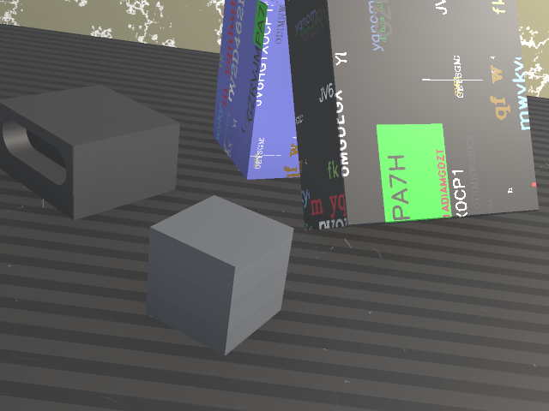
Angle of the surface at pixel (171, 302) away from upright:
0 degrees
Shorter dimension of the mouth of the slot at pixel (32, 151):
2.0 centimetres
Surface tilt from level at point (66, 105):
0 degrees
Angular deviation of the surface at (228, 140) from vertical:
0 degrees
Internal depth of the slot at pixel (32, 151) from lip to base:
1.3 centimetres
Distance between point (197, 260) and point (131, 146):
11.6 centimetres
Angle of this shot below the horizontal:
26 degrees
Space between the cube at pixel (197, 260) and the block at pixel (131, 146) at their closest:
7.5 centimetres
